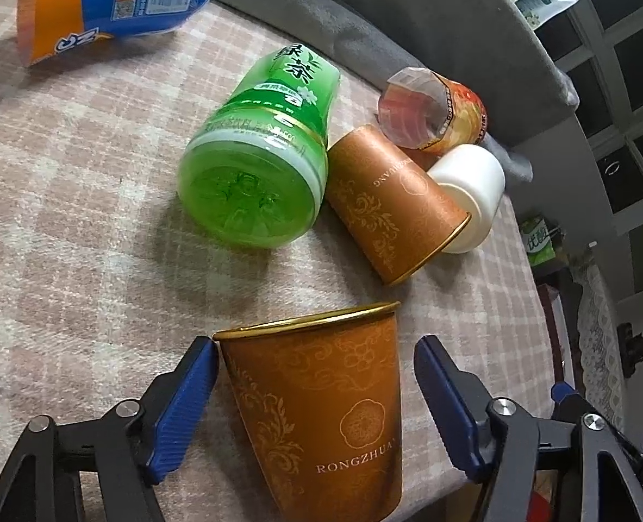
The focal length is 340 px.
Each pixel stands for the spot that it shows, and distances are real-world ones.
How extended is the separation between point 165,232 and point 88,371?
2.89 inches

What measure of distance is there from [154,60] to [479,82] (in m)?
0.41

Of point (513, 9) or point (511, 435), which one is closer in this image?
point (511, 435)

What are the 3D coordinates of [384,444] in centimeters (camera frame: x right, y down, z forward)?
(2.2, 6.4, 10.3)

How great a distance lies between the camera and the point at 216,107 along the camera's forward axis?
0.629 ft

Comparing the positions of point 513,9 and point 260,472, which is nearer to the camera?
point 260,472

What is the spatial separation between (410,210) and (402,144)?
14.7cm

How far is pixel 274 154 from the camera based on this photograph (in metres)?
0.12

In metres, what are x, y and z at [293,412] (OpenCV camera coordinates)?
(-0.009, 0.047, 0.096)

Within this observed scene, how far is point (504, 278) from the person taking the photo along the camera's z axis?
0.37 metres

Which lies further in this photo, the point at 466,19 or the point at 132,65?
the point at 466,19

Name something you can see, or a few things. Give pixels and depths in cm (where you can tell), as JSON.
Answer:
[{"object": "green tea bottle", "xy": [265, 152], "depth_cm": 11.7}, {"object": "orange-and-blue drink bottle", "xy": [107, 0]}, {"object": "pink plaid blanket", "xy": [26, 228]}]

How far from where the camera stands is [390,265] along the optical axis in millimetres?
188

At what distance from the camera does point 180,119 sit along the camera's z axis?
171 millimetres

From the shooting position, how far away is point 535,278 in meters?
0.77

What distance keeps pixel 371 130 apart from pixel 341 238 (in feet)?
0.23

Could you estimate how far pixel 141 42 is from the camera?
0.17 metres

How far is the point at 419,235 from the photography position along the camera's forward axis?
0.571 feet
